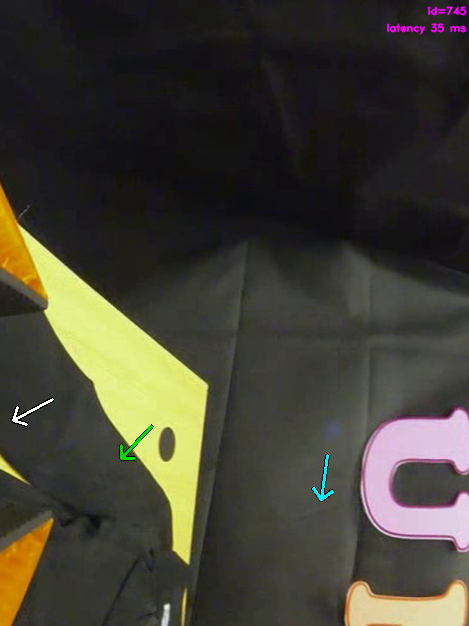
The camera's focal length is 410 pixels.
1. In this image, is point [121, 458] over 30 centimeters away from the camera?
Yes.
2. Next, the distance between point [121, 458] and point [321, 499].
It comes to 53.6 centimeters.
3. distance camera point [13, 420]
That's 27.7 centimeters.
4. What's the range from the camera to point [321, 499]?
Estimated at 74.9 centimeters.
